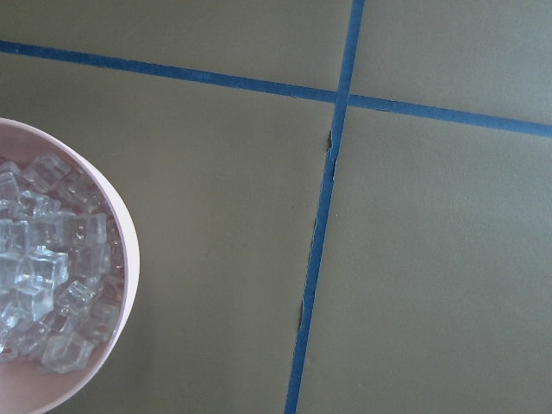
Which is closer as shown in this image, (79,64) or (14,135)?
(14,135)

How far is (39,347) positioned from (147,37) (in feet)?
0.875

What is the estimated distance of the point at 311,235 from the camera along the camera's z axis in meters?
0.349

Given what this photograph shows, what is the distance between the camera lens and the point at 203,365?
0.353m

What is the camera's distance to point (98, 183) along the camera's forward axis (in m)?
0.255

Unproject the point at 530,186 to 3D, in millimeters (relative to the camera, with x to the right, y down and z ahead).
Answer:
(220, -16, 345)

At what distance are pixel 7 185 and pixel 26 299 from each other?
3.43 inches

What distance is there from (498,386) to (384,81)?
0.286 m

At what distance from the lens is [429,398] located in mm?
350

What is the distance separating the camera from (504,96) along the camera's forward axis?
344 millimetres

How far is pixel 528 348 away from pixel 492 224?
4.49 inches

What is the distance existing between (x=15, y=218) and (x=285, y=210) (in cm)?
20.9

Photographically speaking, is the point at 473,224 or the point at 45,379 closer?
the point at 45,379

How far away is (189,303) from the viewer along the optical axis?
35.2 centimetres

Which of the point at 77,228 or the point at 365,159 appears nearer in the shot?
the point at 77,228

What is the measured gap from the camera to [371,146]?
347 mm

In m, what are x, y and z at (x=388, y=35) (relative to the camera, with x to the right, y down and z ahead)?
(0.096, -0.147, 0.345)

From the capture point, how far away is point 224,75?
0.348 meters

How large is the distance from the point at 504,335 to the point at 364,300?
0.416ft

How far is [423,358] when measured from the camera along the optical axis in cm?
35.0

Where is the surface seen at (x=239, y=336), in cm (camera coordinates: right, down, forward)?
(-3.3, 11.6, 35.2)
